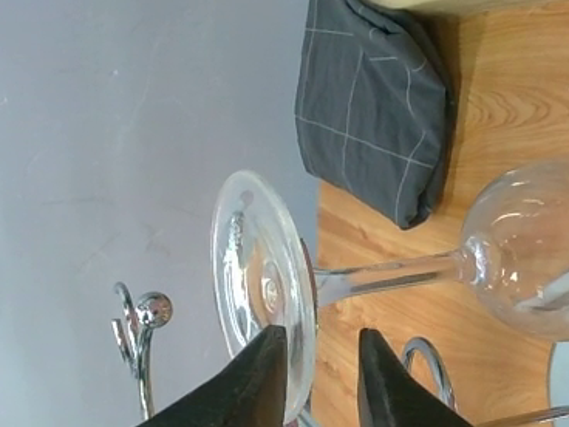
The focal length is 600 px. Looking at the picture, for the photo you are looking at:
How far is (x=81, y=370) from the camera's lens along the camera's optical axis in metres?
0.708

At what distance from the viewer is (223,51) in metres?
0.702

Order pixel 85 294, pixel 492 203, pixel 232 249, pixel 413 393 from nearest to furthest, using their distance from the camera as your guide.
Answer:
pixel 413 393 → pixel 232 249 → pixel 492 203 → pixel 85 294

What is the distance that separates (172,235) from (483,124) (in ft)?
1.339

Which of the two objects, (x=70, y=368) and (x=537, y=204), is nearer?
(x=537, y=204)

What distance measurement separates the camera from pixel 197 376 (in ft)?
2.498

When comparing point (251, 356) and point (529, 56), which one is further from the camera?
point (529, 56)

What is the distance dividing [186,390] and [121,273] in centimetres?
17.5

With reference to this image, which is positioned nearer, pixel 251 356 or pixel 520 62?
pixel 251 356

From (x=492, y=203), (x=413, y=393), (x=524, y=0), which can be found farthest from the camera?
(x=524, y=0)

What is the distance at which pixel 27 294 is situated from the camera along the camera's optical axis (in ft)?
2.208

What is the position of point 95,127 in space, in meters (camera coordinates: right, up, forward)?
(-0.198, 0.089, 0.669)

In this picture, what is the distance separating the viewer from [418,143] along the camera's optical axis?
46.0 cm

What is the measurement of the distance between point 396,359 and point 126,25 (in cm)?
61.8

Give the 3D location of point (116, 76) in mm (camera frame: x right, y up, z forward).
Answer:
(-174, 142, 667)

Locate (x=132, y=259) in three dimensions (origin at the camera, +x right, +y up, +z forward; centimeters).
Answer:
(-17.2, -5.3, 70.6)

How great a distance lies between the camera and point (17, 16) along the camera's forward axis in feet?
2.053

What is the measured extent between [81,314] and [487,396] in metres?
0.466

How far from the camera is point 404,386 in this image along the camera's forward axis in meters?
0.100

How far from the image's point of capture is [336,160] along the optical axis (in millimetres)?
569

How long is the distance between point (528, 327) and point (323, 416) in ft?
1.770

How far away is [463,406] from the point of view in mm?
456

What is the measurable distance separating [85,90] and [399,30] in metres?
0.371
